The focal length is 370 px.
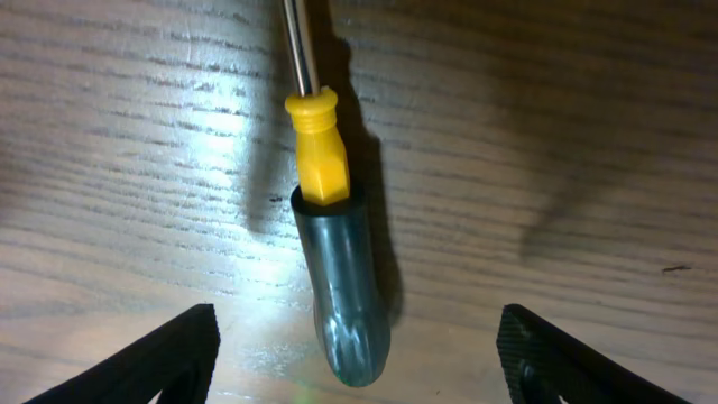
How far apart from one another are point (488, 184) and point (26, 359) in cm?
21.7

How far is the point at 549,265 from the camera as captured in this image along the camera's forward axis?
10.9cm

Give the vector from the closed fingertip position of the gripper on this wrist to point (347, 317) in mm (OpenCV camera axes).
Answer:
(-2, -3, 4)

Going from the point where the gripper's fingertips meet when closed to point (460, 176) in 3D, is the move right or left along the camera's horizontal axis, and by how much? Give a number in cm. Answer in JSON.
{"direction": "right", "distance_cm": 2.7}

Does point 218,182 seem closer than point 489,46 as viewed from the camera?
No

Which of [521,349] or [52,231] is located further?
[52,231]

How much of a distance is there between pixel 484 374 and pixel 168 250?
13.0 cm

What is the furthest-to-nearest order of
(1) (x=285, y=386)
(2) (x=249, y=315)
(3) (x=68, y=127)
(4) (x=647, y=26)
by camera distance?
(1) (x=285, y=386), (2) (x=249, y=315), (3) (x=68, y=127), (4) (x=647, y=26)

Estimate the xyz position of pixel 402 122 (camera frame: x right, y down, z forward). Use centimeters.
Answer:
(1.1, -1.8, 8.4)

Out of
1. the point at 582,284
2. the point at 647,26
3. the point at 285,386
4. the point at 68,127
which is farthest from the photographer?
the point at 285,386

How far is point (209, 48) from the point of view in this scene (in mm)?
77

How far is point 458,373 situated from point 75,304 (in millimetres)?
154

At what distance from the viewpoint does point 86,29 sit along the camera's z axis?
7.7 cm

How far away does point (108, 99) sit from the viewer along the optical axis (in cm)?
8.6

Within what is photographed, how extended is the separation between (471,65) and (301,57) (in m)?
0.035

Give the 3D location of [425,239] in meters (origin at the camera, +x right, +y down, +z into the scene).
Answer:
(0.020, 0.011, 0.106)

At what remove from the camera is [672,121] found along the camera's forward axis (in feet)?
0.261

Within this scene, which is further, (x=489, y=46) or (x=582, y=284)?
(x=582, y=284)

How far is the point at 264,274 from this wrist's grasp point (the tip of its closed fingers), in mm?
41

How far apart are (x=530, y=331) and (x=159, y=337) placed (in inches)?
3.09

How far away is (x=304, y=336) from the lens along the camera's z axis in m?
0.141

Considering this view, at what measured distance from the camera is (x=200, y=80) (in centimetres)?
8.2

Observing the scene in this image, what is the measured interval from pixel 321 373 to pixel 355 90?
12.7cm

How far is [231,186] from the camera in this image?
0.100 m

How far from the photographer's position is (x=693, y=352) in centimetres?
12.9

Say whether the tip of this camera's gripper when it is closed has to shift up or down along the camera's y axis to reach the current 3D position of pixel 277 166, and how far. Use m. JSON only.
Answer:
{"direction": "up", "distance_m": 0.044}

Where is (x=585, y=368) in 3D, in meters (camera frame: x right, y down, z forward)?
(0.041, 0.030, 0.064)
